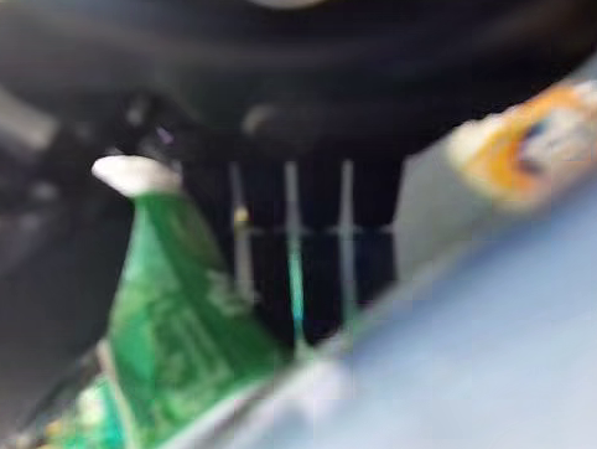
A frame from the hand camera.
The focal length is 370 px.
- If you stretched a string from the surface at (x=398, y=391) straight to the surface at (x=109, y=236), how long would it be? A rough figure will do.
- From the surface at (x=398, y=391) to the surface at (x=109, y=236) it is 6 centimeters.
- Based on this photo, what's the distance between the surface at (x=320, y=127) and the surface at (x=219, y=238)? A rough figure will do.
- As the crow flies, the surface at (x=320, y=127) to the surface at (x=219, y=238) is 6 centimeters.
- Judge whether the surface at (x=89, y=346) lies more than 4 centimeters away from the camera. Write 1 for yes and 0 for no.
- 1
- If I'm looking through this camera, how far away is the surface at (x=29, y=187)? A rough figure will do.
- The surface at (x=29, y=187) is at a depth of 6 centimeters.
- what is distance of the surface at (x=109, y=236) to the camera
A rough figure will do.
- The camera sees the surface at (x=109, y=236) at a depth of 8 centimeters.
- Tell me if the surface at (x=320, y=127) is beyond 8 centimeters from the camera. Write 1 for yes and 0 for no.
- 0
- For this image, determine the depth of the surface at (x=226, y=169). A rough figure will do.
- The distance between the lens and the surface at (x=226, y=169) is 10 centimeters.
